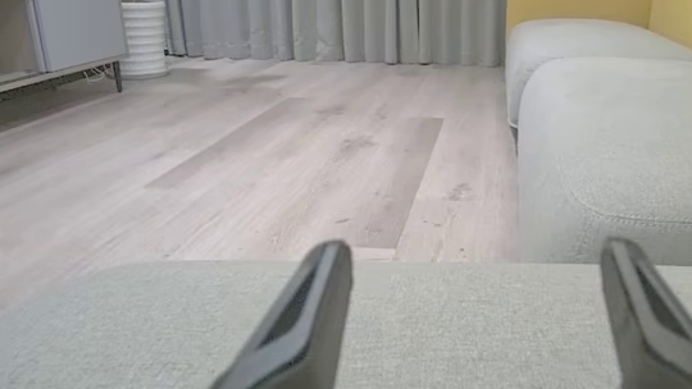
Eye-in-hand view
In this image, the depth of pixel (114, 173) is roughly 1.9 m.
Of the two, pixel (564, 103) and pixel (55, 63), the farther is pixel (55, 63).
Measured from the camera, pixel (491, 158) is 1.9 m away.
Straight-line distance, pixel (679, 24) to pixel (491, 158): 0.9 m.
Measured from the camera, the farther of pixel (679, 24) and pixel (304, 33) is pixel (304, 33).
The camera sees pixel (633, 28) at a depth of 2.2 m.
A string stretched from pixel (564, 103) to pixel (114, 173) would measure 1.3 m.
